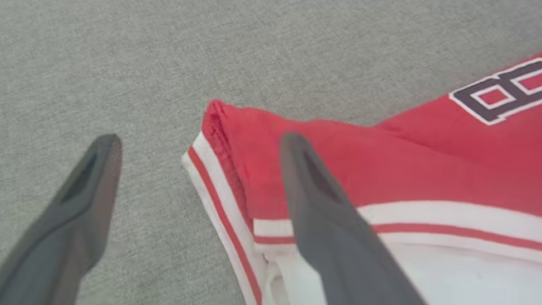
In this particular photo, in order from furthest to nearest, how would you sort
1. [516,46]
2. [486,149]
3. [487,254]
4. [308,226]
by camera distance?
[516,46]
[486,149]
[487,254]
[308,226]

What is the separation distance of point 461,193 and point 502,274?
3.6cm

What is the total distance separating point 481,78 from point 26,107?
10.87 inches

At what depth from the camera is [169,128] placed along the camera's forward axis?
0.746ft

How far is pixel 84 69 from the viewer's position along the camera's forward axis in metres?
0.248

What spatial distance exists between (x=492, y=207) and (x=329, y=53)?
12.3 cm

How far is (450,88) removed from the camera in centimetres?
24.6

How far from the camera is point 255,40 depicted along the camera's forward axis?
10.24 inches

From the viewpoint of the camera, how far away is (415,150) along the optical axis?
200mm

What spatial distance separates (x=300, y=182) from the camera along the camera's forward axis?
0.297 feet

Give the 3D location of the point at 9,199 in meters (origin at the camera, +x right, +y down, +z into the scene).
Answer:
(-0.141, 0.026, 0.204)

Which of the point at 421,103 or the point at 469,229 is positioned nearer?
the point at 469,229

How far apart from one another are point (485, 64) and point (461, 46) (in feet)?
0.057

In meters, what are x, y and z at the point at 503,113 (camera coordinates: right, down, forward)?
(0.123, -0.021, 0.228)

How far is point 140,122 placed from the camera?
0.750 ft

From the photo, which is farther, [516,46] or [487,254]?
[516,46]

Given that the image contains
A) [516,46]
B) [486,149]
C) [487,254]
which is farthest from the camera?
[516,46]

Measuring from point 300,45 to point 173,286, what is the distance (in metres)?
0.161

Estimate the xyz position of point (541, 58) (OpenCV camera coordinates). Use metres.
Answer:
(0.157, -0.055, 0.248)

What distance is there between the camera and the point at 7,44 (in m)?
0.262

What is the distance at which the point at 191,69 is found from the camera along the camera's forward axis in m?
0.248

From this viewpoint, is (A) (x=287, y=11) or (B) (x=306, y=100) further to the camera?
(A) (x=287, y=11)

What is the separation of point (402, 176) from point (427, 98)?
0.070m
